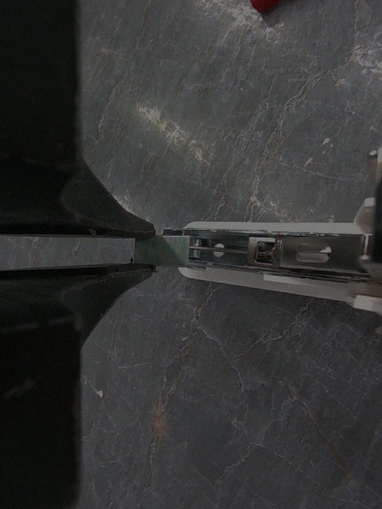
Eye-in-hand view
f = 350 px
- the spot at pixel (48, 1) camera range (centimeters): 3.2
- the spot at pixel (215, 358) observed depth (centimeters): 17.5
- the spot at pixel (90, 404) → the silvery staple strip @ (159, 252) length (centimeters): 15.3
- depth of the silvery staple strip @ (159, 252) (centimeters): 14.1
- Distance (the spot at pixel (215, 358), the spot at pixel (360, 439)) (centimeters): 7.1
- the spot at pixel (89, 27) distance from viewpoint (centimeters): 28.8
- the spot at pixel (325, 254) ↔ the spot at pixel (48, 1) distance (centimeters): 9.7
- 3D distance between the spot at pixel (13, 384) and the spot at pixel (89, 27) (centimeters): 33.4
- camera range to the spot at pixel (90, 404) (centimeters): 23.7
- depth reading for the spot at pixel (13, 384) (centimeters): 3.0
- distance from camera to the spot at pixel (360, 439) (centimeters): 13.0
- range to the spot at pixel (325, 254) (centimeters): 10.8
